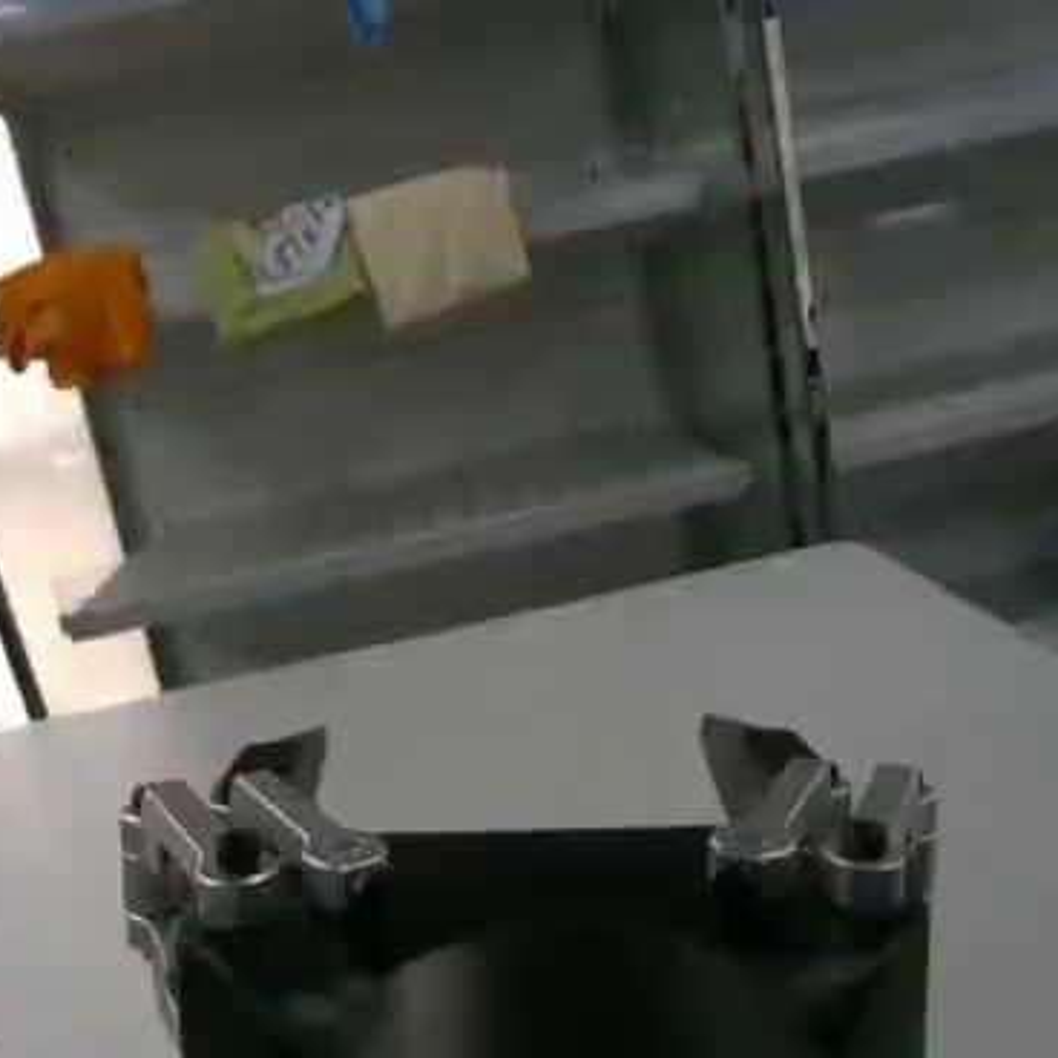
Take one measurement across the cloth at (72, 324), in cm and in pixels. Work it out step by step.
Real size: about 15.7 cm
Edge pixels: (64, 251), (80, 385)
Size in the image = sqrt((80 - 64)^2 + (385 - 251)^2) = 135 px
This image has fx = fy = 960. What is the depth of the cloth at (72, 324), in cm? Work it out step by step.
Distance from the camera = focal length * real size / size in the image = 960 * 15.7 / 135 = 111.6 cm
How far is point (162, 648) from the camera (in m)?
1.595
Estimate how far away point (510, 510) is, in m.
1.242
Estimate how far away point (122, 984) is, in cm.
36.9
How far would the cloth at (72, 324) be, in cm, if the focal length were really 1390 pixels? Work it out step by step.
Distance from the camera = focal length * real size / size in the image = 1390 * 15.7 / 135 = 161.7 cm
